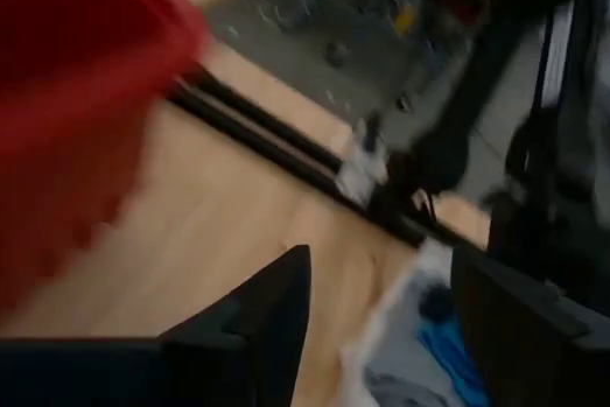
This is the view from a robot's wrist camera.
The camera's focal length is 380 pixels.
The z-distance from the camera to the cloth at 407,381 is 360 mm.
The z-distance from the camera to the red basket at 86,49 is 283 mm.
The z-distance from the camera to the blue garment at 439,336 is 399 mm.
Measured against the claw, the blue garment at 439,336 lies right.
The side of the gripper that the red basket at 86,49 is on is the left.
